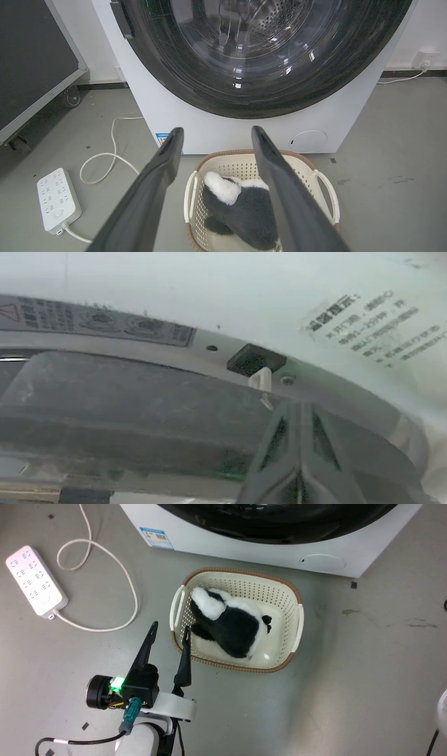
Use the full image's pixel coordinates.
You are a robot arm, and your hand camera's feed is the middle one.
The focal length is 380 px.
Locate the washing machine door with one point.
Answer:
(31,418)

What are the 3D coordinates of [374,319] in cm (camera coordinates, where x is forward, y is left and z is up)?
(10.5, -4.3, 1.7)

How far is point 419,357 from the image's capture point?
11.6cm

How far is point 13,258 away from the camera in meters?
0.10

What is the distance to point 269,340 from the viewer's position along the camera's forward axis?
12.2cm

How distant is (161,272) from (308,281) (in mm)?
37

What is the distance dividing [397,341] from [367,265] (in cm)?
3.4

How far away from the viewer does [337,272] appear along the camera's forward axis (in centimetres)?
9.2

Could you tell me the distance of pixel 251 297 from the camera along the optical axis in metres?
0.10

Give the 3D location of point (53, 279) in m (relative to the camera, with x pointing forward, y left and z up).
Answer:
(0.109, 0.044, 0.026)

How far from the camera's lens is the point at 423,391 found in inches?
5.29

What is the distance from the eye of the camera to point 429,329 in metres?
0.10

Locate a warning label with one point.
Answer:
(85, 320)

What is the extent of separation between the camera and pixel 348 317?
10.6 centimetres
